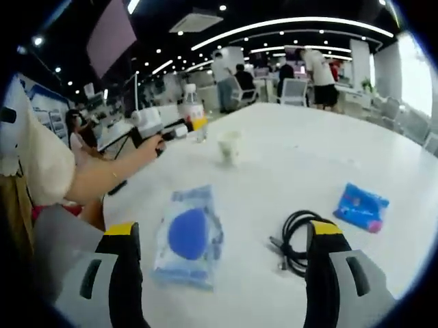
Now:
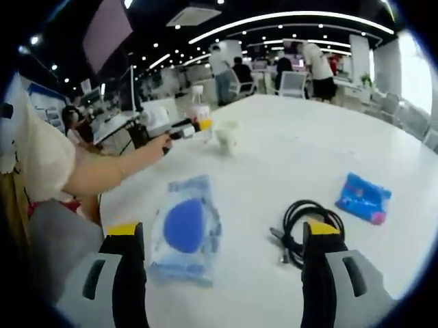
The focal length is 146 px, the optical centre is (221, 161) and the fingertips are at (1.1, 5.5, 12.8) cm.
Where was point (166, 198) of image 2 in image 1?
[170, 207]
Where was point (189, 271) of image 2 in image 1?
[192, 277]
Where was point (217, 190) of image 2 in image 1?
[219, 199]
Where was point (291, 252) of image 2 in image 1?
[290, 260]
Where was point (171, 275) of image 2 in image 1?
[175, 280]
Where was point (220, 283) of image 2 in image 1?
[220, 287]
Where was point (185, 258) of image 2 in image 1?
[188, 265]
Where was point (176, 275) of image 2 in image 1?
[179, 279]
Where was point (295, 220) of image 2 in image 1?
[294, 230]
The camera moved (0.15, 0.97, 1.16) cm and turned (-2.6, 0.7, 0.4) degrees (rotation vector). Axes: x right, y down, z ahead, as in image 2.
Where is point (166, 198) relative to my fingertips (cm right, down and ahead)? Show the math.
Same point in image 1: (170, 207)
Lens distortion: small
With the camera's turn undone = (170, 207) rotated by (2.6, -0.7, -0.4) degrees = (169, 200)
Parallax in x = 169 - 166 = 3 px, too small to triangulate
Depth by eye ≈ 29.9 cm
Right of the camera ≈ -12.3 cm
Down from the camera ≈ 8.3 cm
Offset = (right, down, depth) - fingertips = (-12.3, 8.3, 29.9) - (1.1, 5.5, 12.8) = (-13.4, 2.8, 17.1) cm
If I closed now, would that point be between the fingertips? no
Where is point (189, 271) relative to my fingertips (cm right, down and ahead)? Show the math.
Same point in image 1: (192, 277)
Lens distortion: too large to triangulate
Depth by eye ≈ 16.0 cm
Right of the camera ≈ -4.6 cm
Down from the camera ≈ 15.8 cm
Offset = (right, down, depth) - fingertips = (-4.6, 15.8, 16.0) - (1.1, 5.5, 12.8) = (-5.7, 10.3, 3.2) cm
If I closed now, would that point be between the fingertips? no
